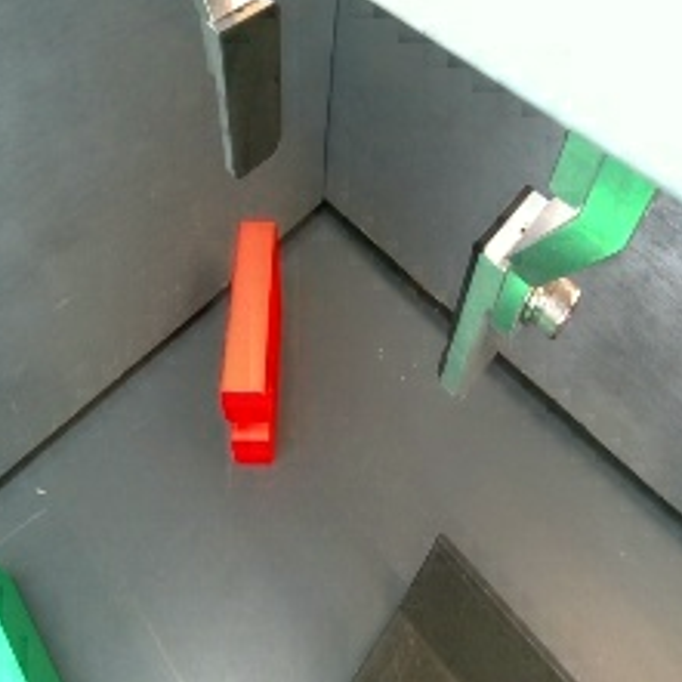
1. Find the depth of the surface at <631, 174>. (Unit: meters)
Close to 0.085 m.
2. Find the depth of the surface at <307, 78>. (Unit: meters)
Close to 0.393 m.
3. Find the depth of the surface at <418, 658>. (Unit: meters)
Close to 0.251 m.
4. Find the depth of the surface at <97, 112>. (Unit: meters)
Close to 0.305 m.
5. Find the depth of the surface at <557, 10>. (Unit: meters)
Close to 0.067 m.
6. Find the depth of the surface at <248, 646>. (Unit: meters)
Close to 0.256 m.
